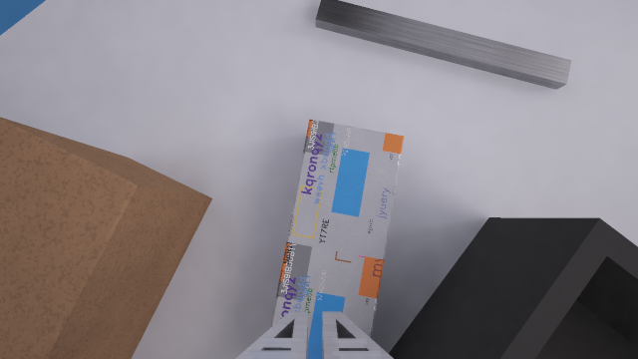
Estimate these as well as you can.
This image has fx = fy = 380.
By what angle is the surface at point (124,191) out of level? 1 deg
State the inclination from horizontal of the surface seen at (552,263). 90 deg
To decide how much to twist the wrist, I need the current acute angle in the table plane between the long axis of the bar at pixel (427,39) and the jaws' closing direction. 15 deg
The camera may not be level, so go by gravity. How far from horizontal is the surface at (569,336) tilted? 0 deg
